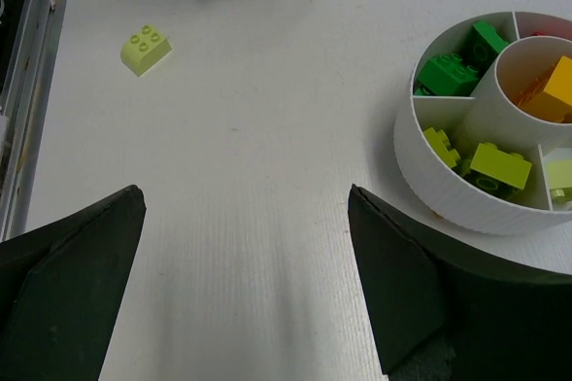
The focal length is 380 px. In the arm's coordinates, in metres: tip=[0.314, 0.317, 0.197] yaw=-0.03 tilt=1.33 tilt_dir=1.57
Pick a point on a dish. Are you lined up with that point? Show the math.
Dish: pixel (455, 191)
Where the gripper would land if it went straight down: (274, 268)
Gap right in the picture ≈ 0.121 m
Gap up in the picture ≈ 0.034 m
Picture right, in the arm's axes = (cos(yaw), sin(yaw)) = (cos(-0.03), sin(-0.03)) = (1.000, -0.030)
Picture up, in the arm's axes = (-sin(yaw), cos(yaw)) = (0.030, 1.000)
Move = gap right × picture right + gap up × picture up = 0.121 × (1.000, -0.030) + 0.034 × (0.030, 1.000) = (0.122, 0.030) m
Goal = tip + move = (0.314, 0.317) + (0.122, 0.030) = (0.436, 0.347) m
Length of the move = √(0.122² + 0.030²) = 0.126 m
Lined up (within 0.02 m)? 0.126 ≥ 0.02, so no
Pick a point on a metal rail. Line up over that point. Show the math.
Metal rail: pixel (28, 80)
Where the gripper would land if it went straight down: (274, 268)
Gap right in the picture ≈ -0.278 m
Gap up in the picture ≈ 0.208 m
Picture right, in the arm's axes = (cos(yaw), sin(yaw)) = (cos(-0.03), sin(-0.03)) = (1.000, -0.030)
Picture up, in the arm's axes = (-sin(yaw), cos(yaw)) = (0.030, 1.000)
Move = gap right × picture right + gap up × picture up = -0.278 × (1.000, -0.030) + 0.208 × (0.030, 1.000) = (-0.272, 0.216) m
Goal = tip + move = (0.314, 0.317) + (-0.272, 0.216) = (0.042, 0.533) m
Length of the move = √((-0.272)² + 0.216²) = 0.347 m
Already lined up (within 0.02 m)? 0.347 ≥ 0.02, so no
